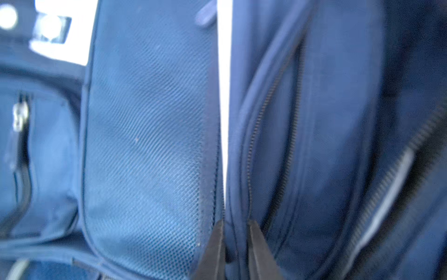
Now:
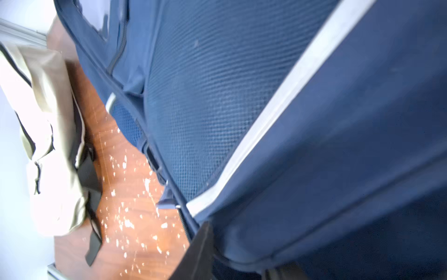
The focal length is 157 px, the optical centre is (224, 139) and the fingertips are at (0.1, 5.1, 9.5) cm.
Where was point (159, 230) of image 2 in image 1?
out of view
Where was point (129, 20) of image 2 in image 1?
[29, 160]
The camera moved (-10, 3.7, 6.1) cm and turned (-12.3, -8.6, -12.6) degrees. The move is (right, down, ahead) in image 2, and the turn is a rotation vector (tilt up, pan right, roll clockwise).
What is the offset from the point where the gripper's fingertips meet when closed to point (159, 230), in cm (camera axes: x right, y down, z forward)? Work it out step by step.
Same point in image 1: out of view, so can't triangulate
Depth ≈ 24.0 cm
Right of the camera ≈ -10.1 cm
Down from the camera ≈ 13.0 cm
From the fingertips = (right, down, depth) - fingertips = (-10.1, 13.0, 24.0) - (0.1, 5.1, 9.5) = (-10.2, 7.9, 14.5) cm
Between the fingers? no
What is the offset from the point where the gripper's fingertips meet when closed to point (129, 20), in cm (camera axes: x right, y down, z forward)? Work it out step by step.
Same point in image 1: (29, 160)
Lens distortion: small, but non-square pixels can throw off triangulation
Depth ≈ 15.6 cm
Right of the camera ≈ -9.6 cm
Down from the camera ≈ -11.1 cm
From the fingertips = (right, down, depth) - fingertips = (-9.6, -11.1, 15.6) - (0.1, 5.1, 9.5) = (-9.7, -16.2, 6.1) cm
Between the fingers? no
